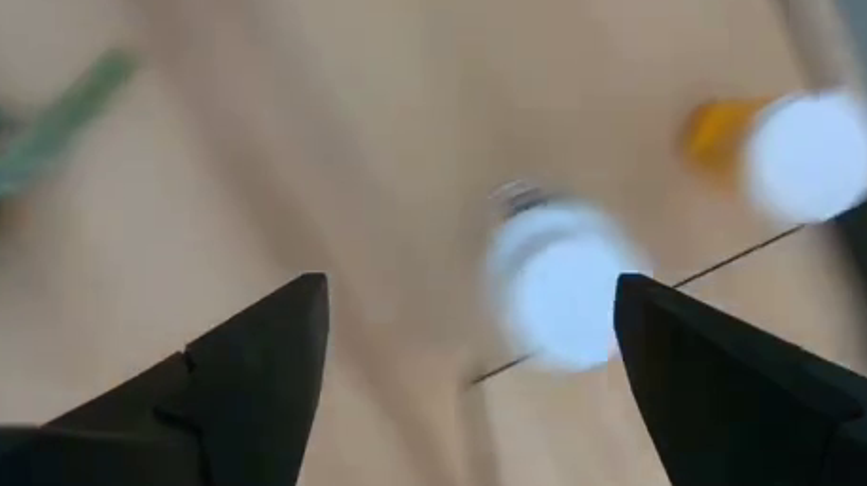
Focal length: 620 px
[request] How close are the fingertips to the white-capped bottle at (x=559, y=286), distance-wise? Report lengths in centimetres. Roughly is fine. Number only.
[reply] 9
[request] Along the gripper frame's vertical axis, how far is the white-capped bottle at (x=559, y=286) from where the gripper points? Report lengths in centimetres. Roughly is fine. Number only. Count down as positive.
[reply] 4
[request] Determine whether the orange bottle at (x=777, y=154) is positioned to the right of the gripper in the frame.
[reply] yes
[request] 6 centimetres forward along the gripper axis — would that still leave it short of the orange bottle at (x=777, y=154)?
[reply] yes
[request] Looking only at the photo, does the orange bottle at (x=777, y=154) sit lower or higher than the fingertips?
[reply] higher
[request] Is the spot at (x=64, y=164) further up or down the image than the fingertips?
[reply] up
